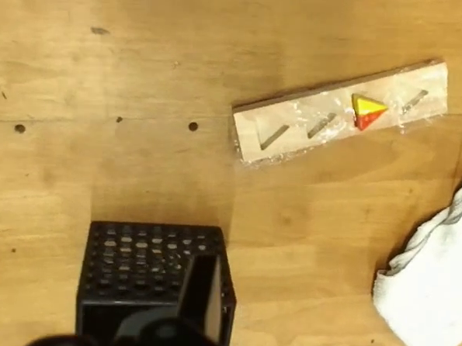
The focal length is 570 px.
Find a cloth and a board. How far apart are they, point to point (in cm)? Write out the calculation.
Cloth: at (458, 290), depth ≈ 69.5 cm
Board: at (341, 108), depth ≈ 55.4 cm
Gap across the image ≈ 25.7 cm
Depth gap = 69.5 − 55.4 = 14.1 cm
Total distance = √(gap across the image² + depth gap²) = √(25.7² + 14.1²) = 29.3 cm
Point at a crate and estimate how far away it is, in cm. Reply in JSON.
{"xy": [151, 263], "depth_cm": 52.3}
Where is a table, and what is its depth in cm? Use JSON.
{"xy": [303, 215], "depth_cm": 62.4}
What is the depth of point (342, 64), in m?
0.55
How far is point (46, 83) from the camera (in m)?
0.51
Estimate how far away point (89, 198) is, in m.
0.57
